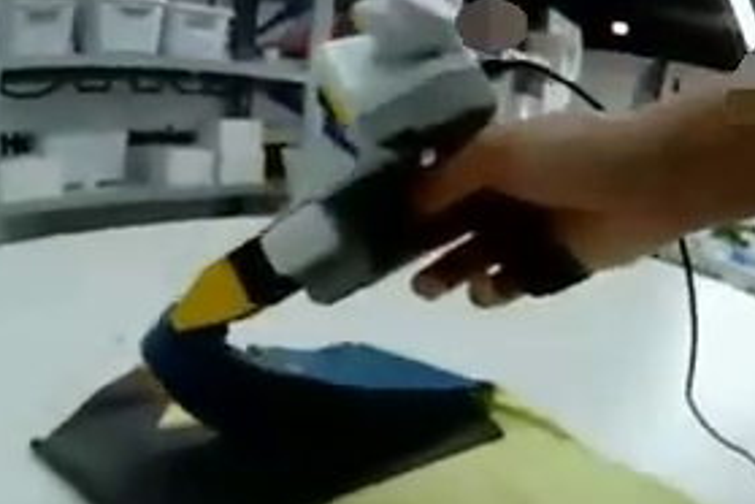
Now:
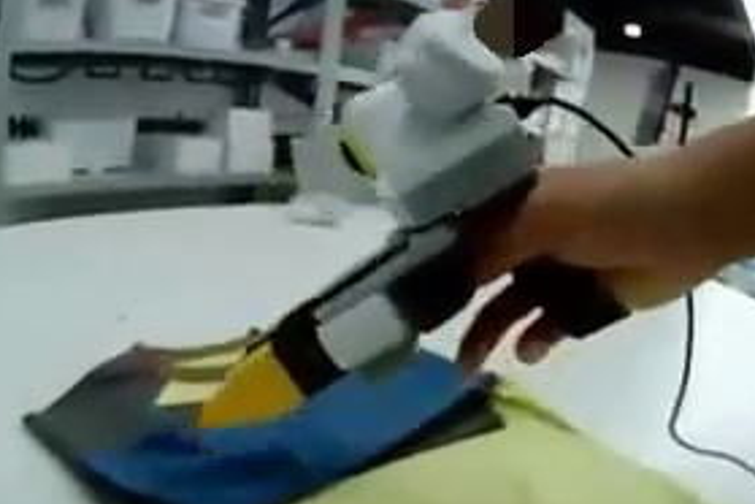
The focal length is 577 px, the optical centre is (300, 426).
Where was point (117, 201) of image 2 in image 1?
[111, 216]
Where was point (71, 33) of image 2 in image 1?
[60, 48]
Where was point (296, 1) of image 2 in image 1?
[283, 10]
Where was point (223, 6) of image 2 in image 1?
[210, 17]
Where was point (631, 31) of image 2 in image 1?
[618, 28]
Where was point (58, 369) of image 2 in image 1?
[58, 392]
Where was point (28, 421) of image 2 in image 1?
[35, 445]
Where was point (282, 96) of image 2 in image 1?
[272, 105]
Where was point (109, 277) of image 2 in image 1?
[107, 296]
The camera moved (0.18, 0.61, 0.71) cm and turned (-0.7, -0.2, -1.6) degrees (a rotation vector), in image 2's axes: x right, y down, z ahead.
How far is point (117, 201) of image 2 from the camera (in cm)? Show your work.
Match in image 1: (111, 216)
Lens distortion: too large to triangulate
Depth by eye ~ 256.6 cm
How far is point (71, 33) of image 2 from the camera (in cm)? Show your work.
Match in image 1: (60, 48)
Lens distortion: too large to triangulate
Depth by eye ~ 164.2 cm
